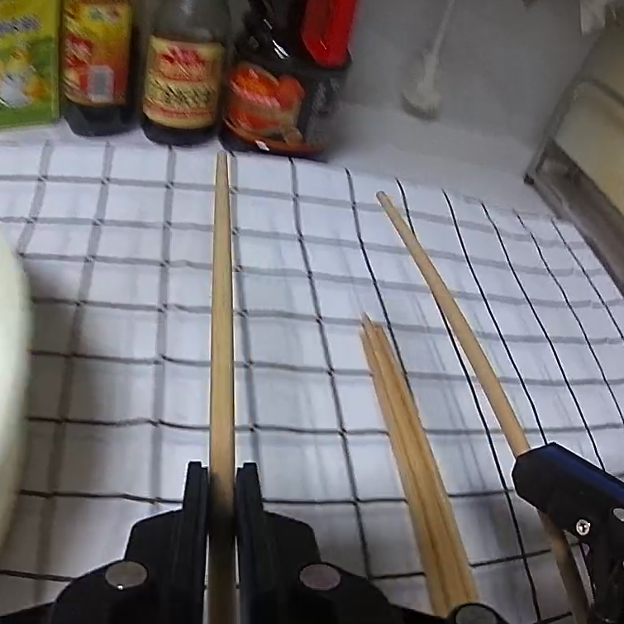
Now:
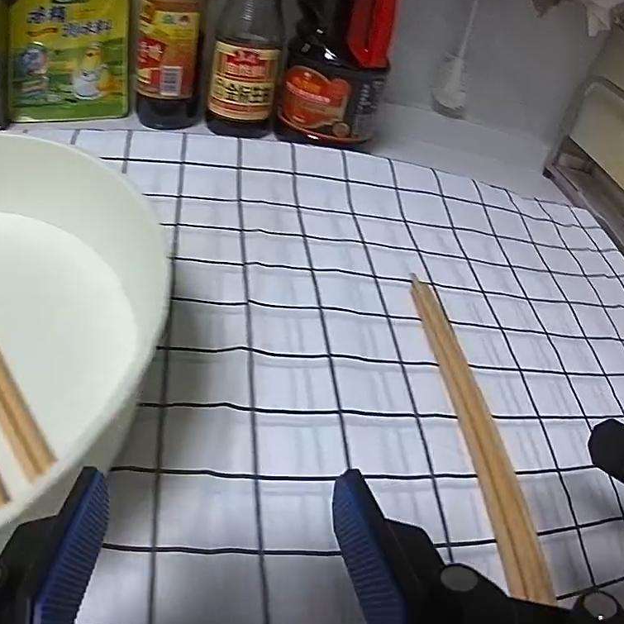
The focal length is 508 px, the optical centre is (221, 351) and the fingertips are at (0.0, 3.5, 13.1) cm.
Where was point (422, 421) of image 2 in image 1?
[360, 495]
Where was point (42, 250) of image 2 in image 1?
out of view
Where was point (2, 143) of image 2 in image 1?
out of view
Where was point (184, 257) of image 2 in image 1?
[93, 300]
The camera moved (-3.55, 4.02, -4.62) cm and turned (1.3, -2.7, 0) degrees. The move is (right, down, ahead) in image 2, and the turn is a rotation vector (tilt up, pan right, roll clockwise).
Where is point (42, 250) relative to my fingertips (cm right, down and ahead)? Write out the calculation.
Match in image 1: out of view, so can't triangulate
Depth ~ 29.2 cm
Right of the camera ~ -10.9 cm
Down from the camera ~ -6.2 cm
From the fingertips = (right, down, depth) - fingertips = (-10.9, -6.2, 29.2) - (0.0, 3.5, 13.1) = (-10.9, -9.7, 16.1) cm
Would the fingertips close on that exact spot? no
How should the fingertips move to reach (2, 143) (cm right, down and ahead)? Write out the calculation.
Match in image 1: out of view, so can't triangulate
Depth ~ 28.0 cm
Right of the camera ~ -13.8 cm
Down from the camera ~ -13.1 cm
From the fingertips = (right, down, depth) - fingertips = (-13.8, -13.1, 28.0) - (0.0, 3.5, 13.1) = (-13.8, -16.6, 14.9) cm
Would the fingertips close on that exact spot? no
